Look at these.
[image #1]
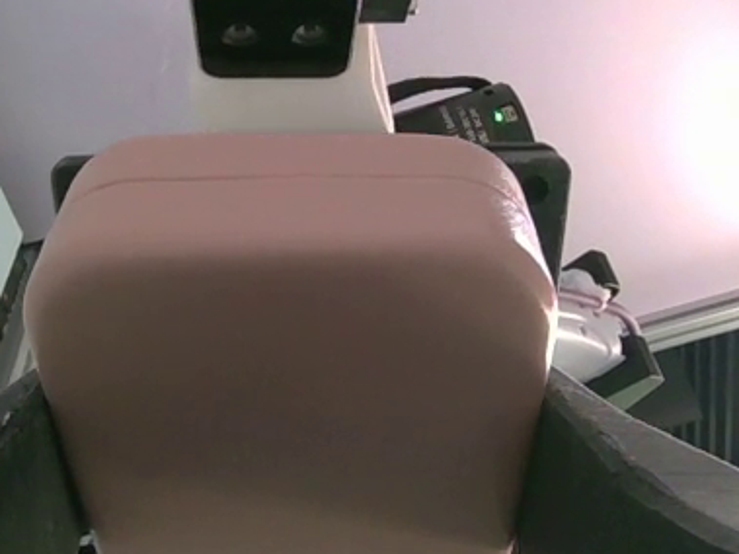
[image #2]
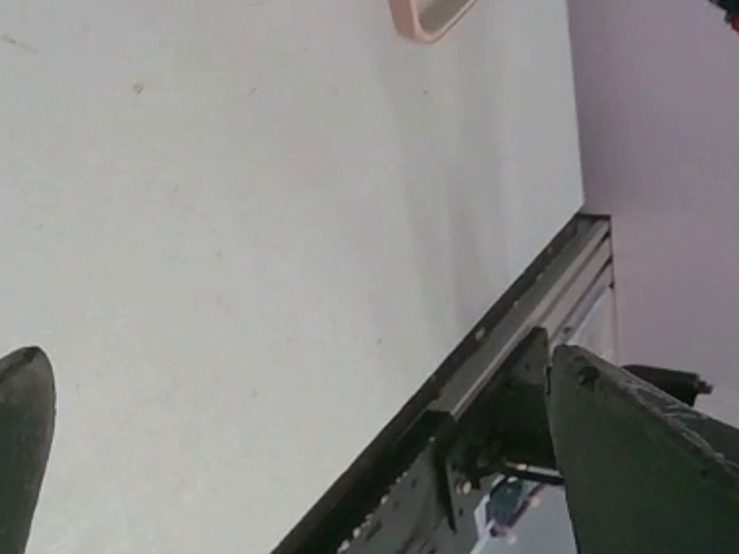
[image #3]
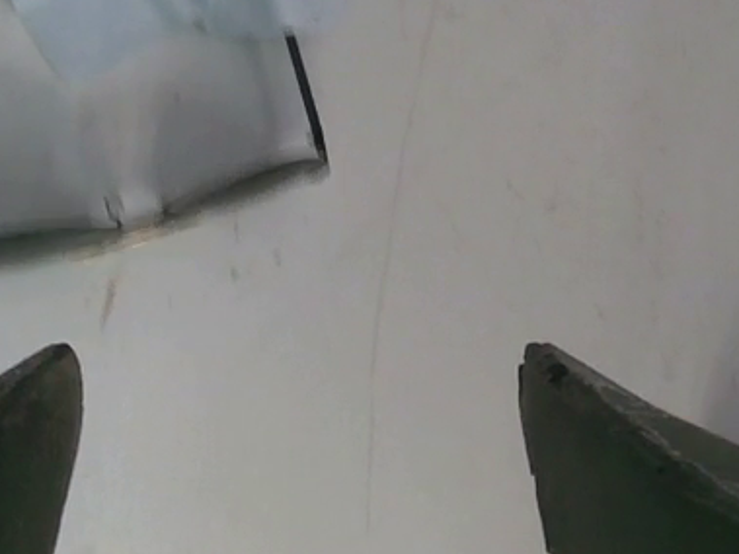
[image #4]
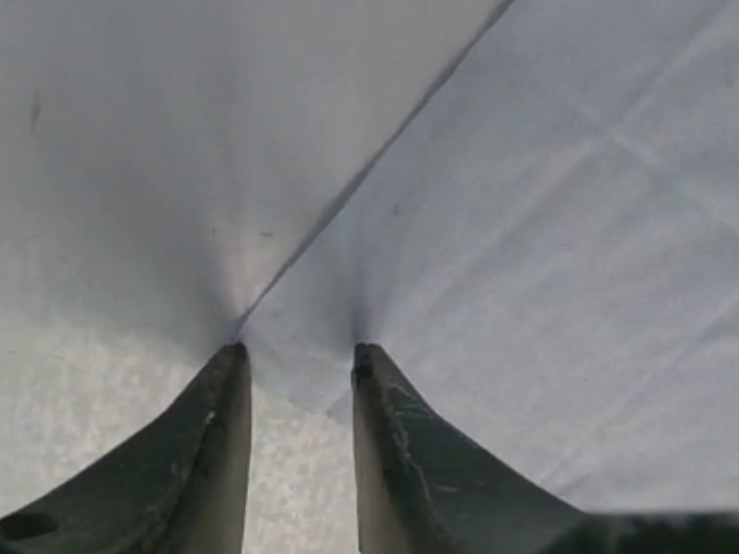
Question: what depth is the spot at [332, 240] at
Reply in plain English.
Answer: Approximately 140 mm.

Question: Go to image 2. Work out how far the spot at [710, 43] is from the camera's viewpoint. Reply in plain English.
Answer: About 770 mm.

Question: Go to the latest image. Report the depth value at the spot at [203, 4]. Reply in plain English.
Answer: Close to 112 mm.

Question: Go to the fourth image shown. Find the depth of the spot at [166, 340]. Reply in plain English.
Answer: I'd estimate 143 mm.

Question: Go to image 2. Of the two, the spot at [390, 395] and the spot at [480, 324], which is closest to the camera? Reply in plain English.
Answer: The spot at [390, 395] is closer.

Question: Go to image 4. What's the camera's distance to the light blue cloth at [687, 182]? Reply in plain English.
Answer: 153 mm from the camera.

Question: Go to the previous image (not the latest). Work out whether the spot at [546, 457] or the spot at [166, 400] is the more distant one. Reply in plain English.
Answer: Probably the spot at [166, 400].

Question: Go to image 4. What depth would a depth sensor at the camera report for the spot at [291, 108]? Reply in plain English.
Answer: 125 mm, roughly.

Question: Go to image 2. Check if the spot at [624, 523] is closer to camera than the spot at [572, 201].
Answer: yes

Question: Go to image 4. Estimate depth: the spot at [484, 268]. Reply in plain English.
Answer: Its depth is about 152 mm.

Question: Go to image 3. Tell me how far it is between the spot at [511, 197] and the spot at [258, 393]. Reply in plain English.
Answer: roughly 142 mm

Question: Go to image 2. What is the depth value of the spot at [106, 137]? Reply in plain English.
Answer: Roughly 328 mm from the viewpoint.

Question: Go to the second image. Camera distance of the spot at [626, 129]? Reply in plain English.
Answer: It's about 841 mm away.

